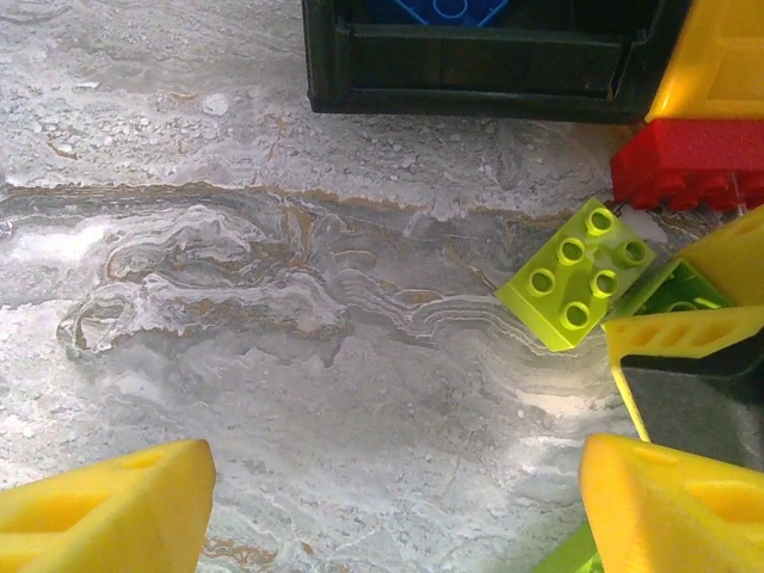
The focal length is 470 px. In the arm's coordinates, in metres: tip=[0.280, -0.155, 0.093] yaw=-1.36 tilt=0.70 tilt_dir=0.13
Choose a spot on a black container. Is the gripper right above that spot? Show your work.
Black container: at (566, 60)
Spot straight below the gripper: (380, 438)
Offset right in the image ≈ 0.060 m
Offset up in the image ≈ 0.122 m
Image right, in the arm's axes = (cos(yaw), sin(yaw)) = (cos(-1.36), sin(-1.36)) = (0.209, -0.978)
Image up, in the arm's axes = (-sin(yaw), cos(yaw)) = (0.978, 0.209)
Move = offset right * image right + offset up * image up = 0.060 * (0.209, -0.978) + 0.122 * (0.978, 0.209) = (0.132, -0.033) m
Goal = tip + move = (0.280, -0.155) + (0.132, -0.033) = (0.412, -0.188) m
Length of the move = sqrt(0.132^2 + (-0.033)^2) = 0.136 m
Lined up (within 0.02 m)? 0.136 >= 0.02, so no
